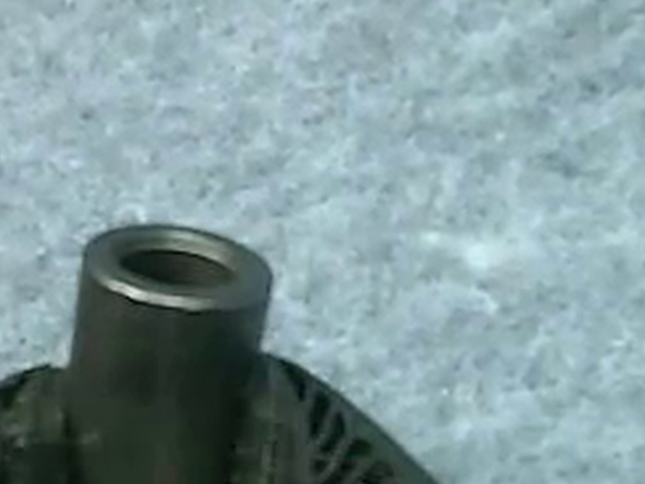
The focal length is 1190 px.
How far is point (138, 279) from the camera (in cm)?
11.0
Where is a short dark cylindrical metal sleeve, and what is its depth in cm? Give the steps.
Pixel: (173, 302)
Endpoints: (65, 404), (237, 437)
Size in the image = sqrt((237 - 65)**2 + (437 - 404)**2) = 175 px
Real size ~ 1.7 cm
Depth = focal length * real size / size in the image = 1190 * 1.7 / 175 = 11.6 cm
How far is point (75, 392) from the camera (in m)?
0.114
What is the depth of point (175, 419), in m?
0.110
